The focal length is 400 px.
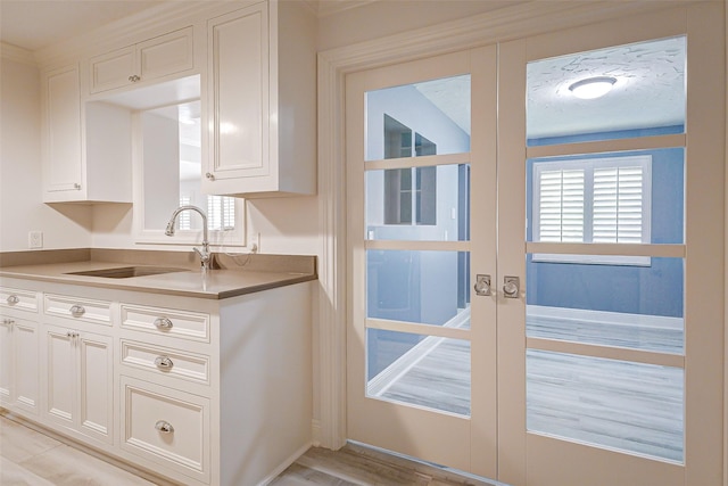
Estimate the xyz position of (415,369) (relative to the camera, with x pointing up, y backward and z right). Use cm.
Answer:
(-64, -206, 26)

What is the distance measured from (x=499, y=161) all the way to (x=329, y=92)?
0.95 meters

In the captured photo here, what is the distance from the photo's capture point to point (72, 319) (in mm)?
2072

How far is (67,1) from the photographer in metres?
2.17

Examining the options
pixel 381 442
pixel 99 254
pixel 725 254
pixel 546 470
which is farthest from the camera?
pixel 99 254

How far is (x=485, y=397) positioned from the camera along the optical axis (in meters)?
1.86

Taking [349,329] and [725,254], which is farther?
[349,329]

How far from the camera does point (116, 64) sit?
2.42 m

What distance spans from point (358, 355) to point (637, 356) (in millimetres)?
1255

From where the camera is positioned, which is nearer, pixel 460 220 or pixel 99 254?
pixel 460 220

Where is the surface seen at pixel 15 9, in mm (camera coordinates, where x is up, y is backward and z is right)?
(1296, -2244, -1938)

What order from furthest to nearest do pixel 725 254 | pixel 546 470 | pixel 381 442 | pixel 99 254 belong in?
pixel 99 254
pixel 381 442
pixel 546 470
pixel 725 254

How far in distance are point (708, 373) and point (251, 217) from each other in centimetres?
221

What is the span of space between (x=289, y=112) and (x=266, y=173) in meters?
0.32

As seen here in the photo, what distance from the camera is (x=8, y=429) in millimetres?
2277

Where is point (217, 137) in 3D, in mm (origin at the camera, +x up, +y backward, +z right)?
(544, -2076, -752)

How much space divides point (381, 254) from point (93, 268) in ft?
6.28

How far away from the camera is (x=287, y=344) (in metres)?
2.01

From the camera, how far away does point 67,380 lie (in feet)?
6.90

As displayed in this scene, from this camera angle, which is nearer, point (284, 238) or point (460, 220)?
point (460, 220)

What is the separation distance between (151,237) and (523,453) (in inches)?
101

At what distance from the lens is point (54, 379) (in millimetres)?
2168

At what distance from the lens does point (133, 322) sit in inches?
72.5
